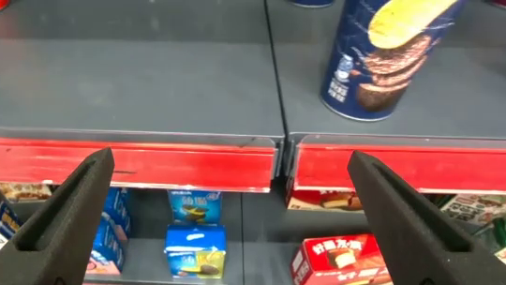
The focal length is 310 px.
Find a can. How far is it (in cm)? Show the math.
Location: (391, 29)
Edge pixels: (335, 39), (423, 63)
Span in the image = √((423 - 335)² + (63 - 39)²) = 91 px
True span ≈ 6.6 cm
Depth = focal length · true span / span in the image = 310 · 6.6 / 91 = 22.5 cm
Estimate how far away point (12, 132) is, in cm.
25.9
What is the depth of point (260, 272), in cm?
60.9
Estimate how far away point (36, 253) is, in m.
0.07
